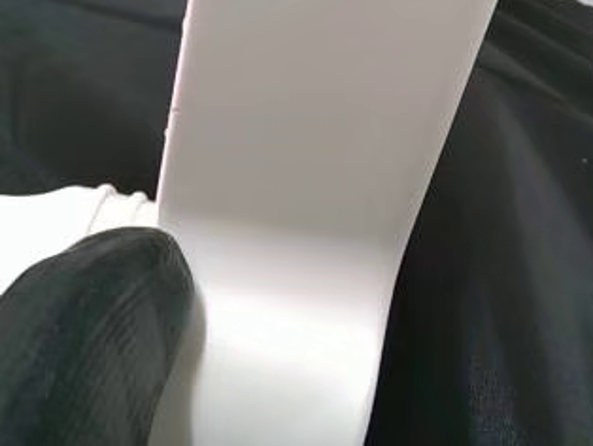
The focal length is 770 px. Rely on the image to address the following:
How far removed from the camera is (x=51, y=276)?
7.6 centimetres

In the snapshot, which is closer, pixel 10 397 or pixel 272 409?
pixel 10 397

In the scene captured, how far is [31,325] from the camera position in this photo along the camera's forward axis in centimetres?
6.9

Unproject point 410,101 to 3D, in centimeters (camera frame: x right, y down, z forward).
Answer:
(1.4, -1.5, 9.4)

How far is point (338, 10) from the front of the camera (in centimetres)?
8.6

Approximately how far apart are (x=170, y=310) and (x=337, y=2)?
0.04 metres

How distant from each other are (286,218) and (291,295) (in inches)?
0.48

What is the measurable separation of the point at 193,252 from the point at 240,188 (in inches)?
0.45

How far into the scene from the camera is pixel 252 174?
9.8 centimetres

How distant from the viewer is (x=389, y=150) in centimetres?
9.8

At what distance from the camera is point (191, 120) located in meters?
0.10

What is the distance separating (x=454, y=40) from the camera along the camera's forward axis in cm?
9.0

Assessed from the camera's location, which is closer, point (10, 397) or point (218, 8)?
point (10, 397)

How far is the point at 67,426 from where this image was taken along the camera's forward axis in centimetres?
6.5

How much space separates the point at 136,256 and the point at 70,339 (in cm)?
2.0

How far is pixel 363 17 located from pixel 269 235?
0.03m

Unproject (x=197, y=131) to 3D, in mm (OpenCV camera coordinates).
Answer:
(-12, -11, 96)

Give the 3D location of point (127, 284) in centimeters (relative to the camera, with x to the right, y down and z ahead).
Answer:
(-1.7, 0.6, 8.2)

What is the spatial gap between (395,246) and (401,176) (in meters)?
0.01

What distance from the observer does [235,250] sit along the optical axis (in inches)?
4.08
